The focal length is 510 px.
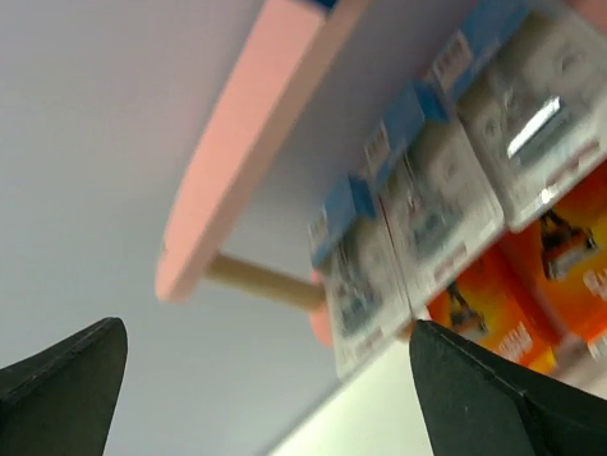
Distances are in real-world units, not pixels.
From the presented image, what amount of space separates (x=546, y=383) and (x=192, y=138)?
0.444m

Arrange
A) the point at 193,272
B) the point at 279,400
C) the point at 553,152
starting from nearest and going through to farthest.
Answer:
the point at 553,152 → the point at 193,272 → the point at 279,400

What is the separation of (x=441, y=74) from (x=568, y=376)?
0.291 meters

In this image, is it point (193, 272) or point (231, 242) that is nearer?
point (193, 272)

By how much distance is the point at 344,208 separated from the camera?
48.7 cm

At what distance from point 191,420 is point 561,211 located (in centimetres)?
65.4

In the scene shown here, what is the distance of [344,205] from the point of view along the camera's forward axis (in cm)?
49.0

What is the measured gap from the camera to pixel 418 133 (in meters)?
0.429

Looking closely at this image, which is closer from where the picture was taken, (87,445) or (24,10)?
(87,445)

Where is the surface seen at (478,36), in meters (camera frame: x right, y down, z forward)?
(0.129, -0.141, 0.387)

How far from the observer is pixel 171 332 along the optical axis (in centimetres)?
67.5

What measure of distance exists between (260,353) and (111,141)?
14.90 inches

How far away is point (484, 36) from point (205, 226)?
0.244 m

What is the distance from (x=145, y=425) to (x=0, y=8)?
673 mm

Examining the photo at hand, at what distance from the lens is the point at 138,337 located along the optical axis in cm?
67.6

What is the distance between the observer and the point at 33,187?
50.7 centimetres

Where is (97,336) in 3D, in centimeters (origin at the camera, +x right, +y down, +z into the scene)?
(-5.2, 2.7, 12.2)

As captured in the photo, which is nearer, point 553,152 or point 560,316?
point 553,152

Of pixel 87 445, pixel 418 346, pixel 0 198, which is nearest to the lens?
pixel 87 445

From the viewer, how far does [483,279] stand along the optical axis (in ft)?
1.705

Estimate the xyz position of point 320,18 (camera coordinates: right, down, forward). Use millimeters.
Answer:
(8, -100, 247)

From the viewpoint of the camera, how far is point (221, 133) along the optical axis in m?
0.395

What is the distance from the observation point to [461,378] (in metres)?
0.107
